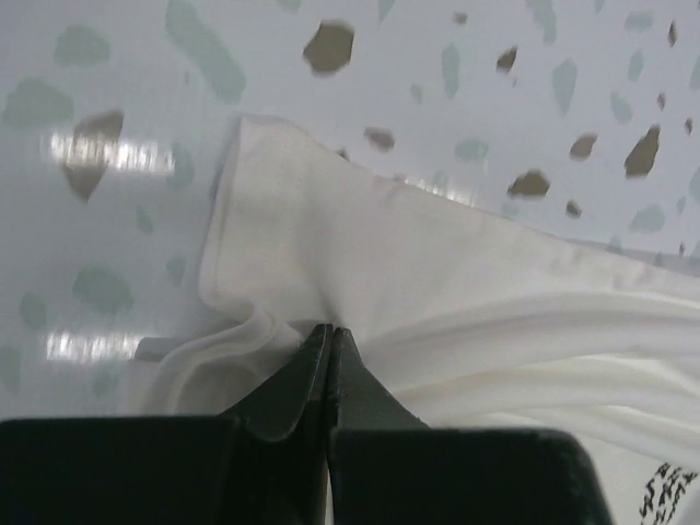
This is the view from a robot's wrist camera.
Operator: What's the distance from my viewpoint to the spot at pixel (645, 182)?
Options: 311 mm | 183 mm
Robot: 183 mm
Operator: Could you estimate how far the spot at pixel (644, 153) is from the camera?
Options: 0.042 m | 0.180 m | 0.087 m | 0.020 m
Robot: 0.180 m
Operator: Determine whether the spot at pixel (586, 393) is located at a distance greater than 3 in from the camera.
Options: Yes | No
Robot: Yes
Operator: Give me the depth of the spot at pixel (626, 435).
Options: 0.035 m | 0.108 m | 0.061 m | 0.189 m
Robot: 0.189 m
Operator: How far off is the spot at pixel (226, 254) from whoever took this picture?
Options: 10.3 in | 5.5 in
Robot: 5.5 in
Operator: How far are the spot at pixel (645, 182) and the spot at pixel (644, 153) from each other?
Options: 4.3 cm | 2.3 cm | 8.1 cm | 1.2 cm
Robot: 1.2 cm
